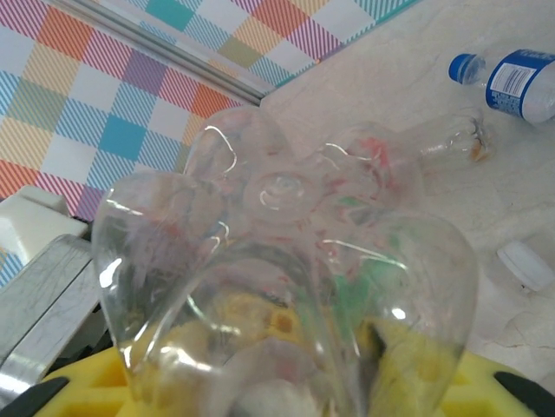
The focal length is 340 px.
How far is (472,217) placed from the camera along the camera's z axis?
0.357 m

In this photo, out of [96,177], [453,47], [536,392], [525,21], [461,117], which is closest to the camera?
[536,392]

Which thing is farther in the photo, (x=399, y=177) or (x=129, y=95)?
(x=129, y=95)

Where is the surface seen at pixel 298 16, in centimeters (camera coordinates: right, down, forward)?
(4.9, -37.2, 65.5)

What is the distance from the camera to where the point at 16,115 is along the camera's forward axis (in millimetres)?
684

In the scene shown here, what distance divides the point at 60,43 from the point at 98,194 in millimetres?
335

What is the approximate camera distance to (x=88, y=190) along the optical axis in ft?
2.455

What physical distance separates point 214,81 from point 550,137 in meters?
0.772

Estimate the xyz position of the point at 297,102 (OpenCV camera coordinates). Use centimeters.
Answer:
(5.4, -23.6, 75.3)

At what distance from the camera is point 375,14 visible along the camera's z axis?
605mm

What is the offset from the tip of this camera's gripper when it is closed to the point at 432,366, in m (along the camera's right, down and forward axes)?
(0.031, -0.003, -0.023)

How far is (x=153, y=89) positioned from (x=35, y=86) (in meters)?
0.244

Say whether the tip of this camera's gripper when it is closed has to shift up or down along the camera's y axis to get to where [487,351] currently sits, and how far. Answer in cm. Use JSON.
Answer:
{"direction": "down", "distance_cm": 9.4}

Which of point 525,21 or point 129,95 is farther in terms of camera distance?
point 129,95

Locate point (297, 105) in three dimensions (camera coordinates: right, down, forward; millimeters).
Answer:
(52, -230, 753)

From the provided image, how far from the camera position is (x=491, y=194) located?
1.140ft

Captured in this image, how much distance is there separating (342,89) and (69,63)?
59.3cm

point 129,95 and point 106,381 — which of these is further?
point 129,95

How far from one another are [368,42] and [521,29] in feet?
0.886

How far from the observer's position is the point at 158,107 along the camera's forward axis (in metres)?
0.840

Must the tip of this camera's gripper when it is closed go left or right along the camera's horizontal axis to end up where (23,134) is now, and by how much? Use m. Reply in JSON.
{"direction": "left", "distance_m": 0.511}

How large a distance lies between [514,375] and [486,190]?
1.126 feet

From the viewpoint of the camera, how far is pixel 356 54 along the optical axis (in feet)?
2.037

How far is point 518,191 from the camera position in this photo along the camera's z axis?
0.327 meters

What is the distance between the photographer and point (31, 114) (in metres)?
0.698

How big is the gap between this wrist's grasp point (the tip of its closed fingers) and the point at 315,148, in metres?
0.575

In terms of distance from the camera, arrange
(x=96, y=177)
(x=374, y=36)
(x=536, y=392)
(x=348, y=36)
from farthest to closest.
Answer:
(x=96, y=177)
(x=348, y=36)
(x=374, y=36)
(x=536, y=392)
